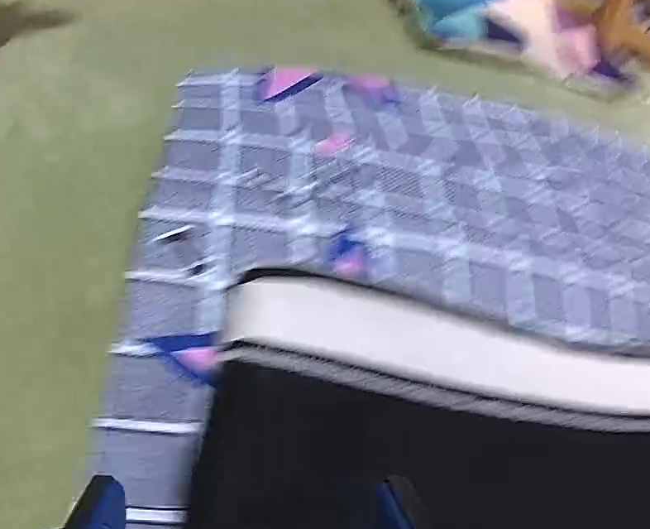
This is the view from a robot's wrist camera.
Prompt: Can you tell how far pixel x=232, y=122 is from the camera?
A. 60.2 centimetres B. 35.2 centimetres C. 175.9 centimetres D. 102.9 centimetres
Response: B

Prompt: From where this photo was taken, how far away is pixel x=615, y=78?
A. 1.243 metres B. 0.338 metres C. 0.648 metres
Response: C

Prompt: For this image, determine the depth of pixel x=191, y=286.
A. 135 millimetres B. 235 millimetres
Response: B

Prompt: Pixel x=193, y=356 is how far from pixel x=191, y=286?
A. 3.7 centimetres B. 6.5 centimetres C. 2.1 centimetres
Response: A

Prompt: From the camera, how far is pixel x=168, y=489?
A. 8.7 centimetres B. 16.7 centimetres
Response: B

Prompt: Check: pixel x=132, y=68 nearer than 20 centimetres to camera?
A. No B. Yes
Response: A

